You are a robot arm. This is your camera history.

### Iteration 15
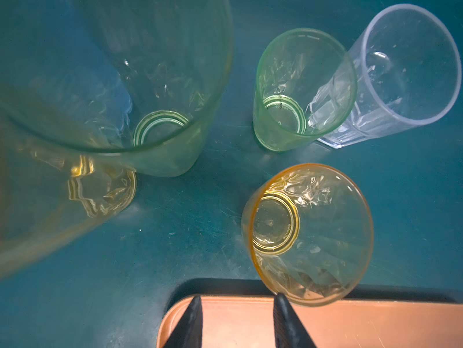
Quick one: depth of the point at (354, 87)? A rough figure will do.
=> Close to 0.14 m.
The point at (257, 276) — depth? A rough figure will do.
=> Somewhere near 0.20 m.
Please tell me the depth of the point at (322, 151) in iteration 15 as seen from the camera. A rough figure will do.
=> 0.22 m from the camera.

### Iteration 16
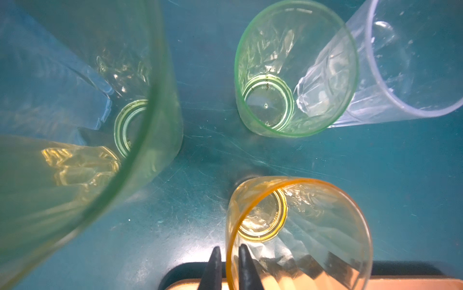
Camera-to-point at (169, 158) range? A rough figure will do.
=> 0.17 m from the camera.
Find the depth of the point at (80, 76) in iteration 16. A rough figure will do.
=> It's about 0.15 m away.
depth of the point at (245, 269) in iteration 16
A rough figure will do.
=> 0.07 m from the camera.
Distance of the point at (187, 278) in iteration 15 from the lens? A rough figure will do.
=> I'd say 0.19 m.
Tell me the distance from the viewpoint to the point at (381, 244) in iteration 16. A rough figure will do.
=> The camera is 0.20 m from the point at (381, 244) in iteration 16.
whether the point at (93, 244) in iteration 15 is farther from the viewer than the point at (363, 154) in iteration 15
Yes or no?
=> No.
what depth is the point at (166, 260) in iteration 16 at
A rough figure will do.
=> 0.17 m.
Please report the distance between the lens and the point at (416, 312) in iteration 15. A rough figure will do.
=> 0.21 m from the camera.
